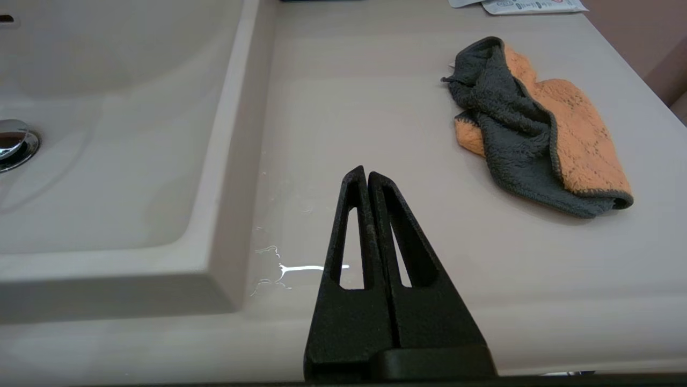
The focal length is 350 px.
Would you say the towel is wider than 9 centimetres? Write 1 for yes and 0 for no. 1
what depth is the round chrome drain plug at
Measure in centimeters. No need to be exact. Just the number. 37
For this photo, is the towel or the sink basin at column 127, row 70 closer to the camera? towel
